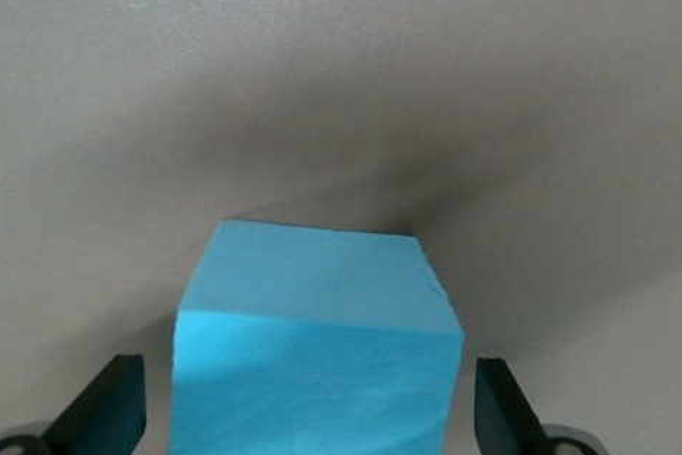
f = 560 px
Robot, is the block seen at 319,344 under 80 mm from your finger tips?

yes

